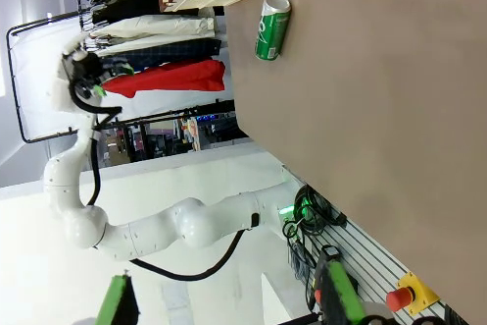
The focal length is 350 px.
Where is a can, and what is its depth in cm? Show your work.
Location: (270, 26)
Edge pixels: (258, 25), (286, 30)
Size in the image = sqrt((286 - 258)**2 + (30 - 25)**2) = 28 px
Real size ~ 5.5 cm
Distance from the camera = focal length * real size / size in the image = 350 * 5.5 / 28 = 68.8 cm
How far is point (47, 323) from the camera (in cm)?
209.6
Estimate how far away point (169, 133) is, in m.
4.743
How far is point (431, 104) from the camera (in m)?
0.341
